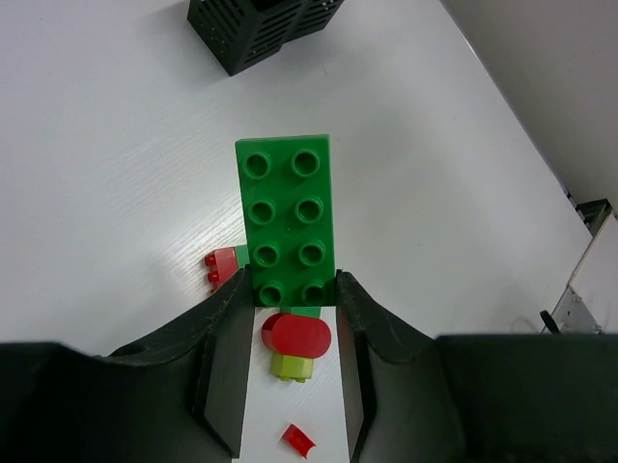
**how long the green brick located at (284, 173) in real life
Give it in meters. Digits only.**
0.062

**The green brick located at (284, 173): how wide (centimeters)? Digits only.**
3.0

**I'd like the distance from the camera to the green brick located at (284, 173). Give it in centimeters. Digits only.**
12.8

